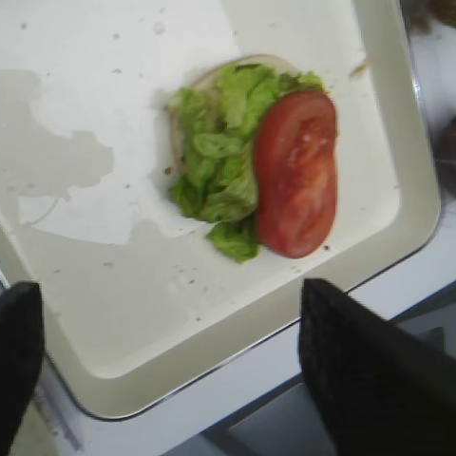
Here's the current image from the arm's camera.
To aim the arm at the pale bun, jog it 5.9 cm right and 4.9 cm up.
The straight-line distance between the gripper tips and the tomato slice at (295, 171) is 14.1 cm.
The camera depth at the pale bun is 24.9 cm.
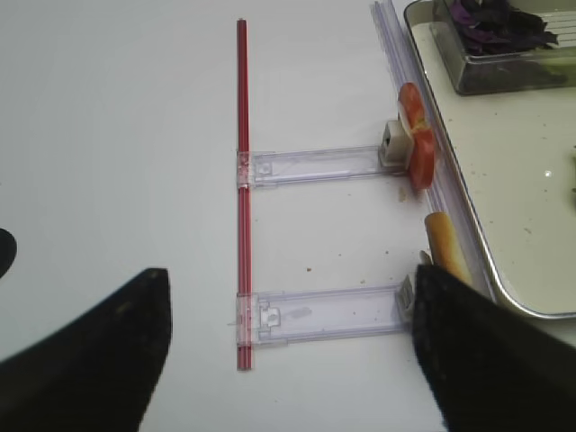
The straight-line distance between the gripper tips and the red strip at (245, 238) is 25.2 cm.
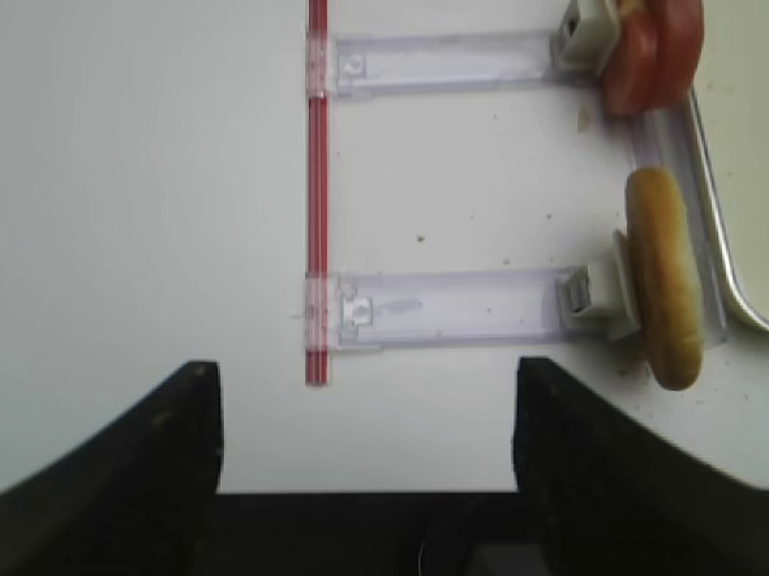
The straight-line distance between the gripper tips and the red strip is 25.0 cm.
